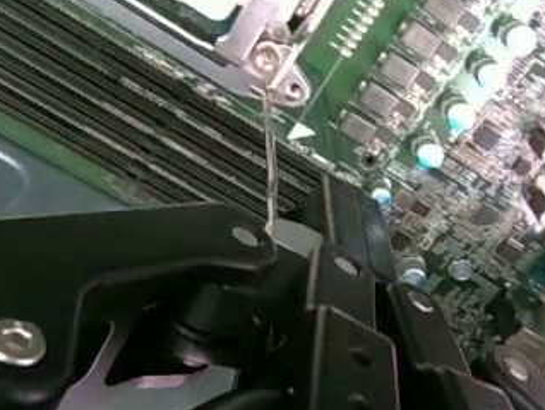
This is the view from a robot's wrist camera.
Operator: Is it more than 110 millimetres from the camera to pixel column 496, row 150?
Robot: yes
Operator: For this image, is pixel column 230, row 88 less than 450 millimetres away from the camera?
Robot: yes
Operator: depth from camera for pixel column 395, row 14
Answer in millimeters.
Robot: 199 millimetres.
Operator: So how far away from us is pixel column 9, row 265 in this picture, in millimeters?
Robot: Roughly 84 millimetres from the viewpoint.
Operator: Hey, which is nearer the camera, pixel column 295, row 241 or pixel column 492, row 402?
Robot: It's pixel column 492, row 402.
